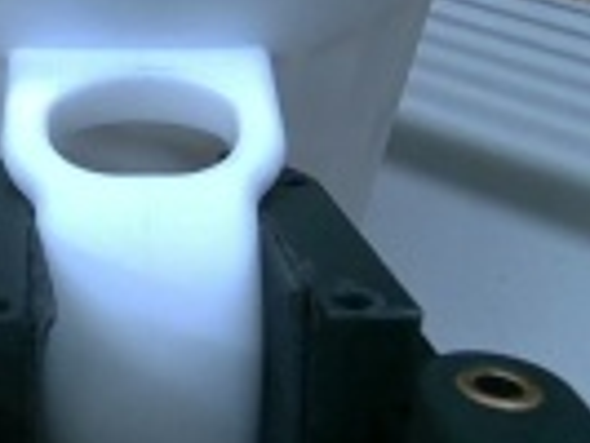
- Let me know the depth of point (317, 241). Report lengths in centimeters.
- 8.3 cm.
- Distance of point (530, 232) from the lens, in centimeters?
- 25.1 cm.
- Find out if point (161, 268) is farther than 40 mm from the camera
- Yep.
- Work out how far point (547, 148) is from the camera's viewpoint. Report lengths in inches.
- 10.6 in.
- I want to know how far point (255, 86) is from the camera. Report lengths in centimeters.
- 9.6 cm.
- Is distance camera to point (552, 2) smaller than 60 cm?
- Yep.
